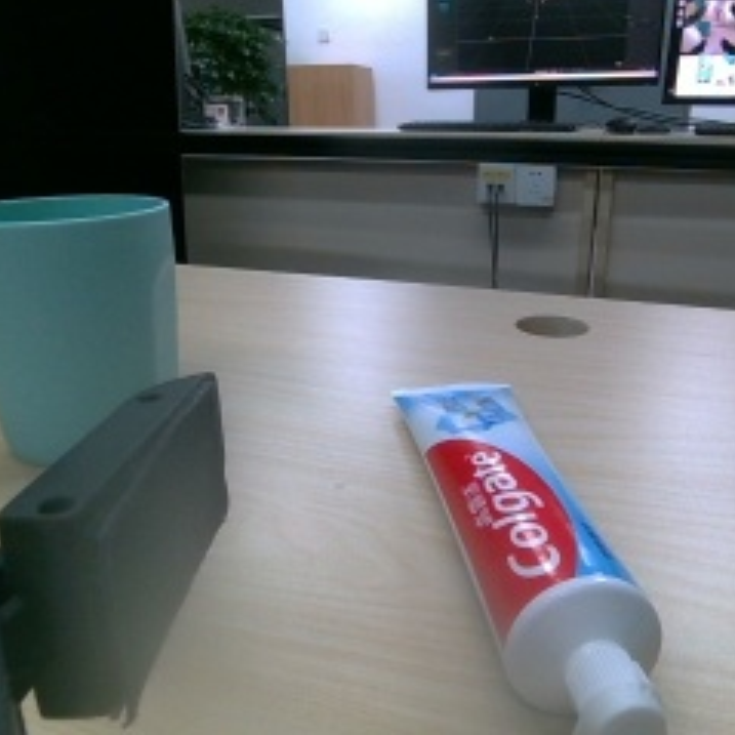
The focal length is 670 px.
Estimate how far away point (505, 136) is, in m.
1.265
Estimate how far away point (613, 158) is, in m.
1.175
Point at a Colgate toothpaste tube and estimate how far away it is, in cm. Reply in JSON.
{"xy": [570, 610], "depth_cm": 14.8}
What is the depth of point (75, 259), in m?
0.238
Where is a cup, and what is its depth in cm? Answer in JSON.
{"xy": [59, 262], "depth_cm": 23.6}
